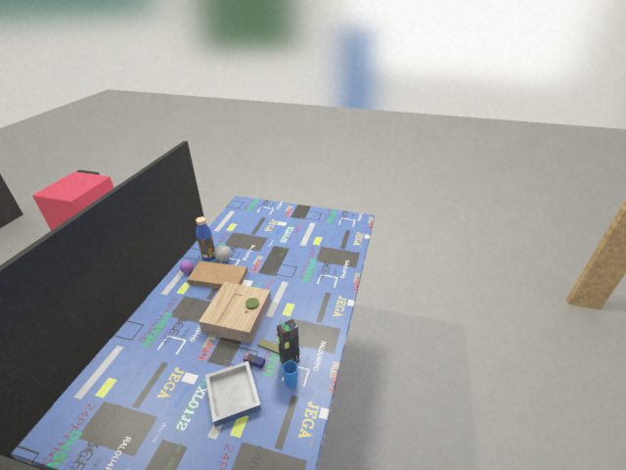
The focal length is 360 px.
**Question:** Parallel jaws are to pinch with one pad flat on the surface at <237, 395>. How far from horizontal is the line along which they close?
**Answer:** About 90 degrees.

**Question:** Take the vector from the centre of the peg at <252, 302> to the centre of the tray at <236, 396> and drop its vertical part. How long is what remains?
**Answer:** About 24.8 cm.

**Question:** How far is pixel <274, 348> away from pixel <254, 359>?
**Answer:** About 6.4 cm.

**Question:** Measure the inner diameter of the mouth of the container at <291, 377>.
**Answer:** About 3.4 cm.

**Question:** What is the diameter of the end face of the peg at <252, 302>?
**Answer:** About 3.9 cm.

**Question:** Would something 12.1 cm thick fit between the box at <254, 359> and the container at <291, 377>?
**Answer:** No.

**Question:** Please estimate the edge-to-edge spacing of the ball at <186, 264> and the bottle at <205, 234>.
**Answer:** About 5.0 cm.

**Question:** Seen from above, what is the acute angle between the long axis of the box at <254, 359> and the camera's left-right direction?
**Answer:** About 21 degrees.

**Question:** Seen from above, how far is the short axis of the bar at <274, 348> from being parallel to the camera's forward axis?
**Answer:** About 25 degrees.

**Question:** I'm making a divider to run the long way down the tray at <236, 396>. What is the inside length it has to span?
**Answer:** About 10.6 cm.

